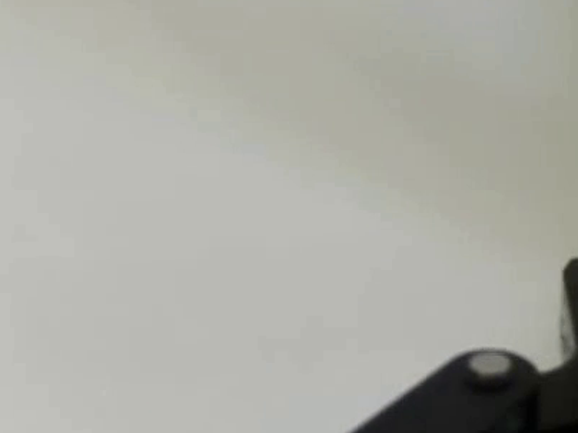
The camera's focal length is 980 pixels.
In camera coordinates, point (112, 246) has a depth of 18.4 cm.
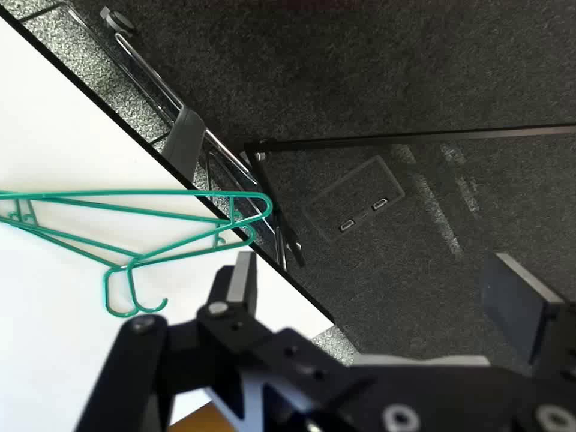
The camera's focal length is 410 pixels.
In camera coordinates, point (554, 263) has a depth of 174.2 cm.
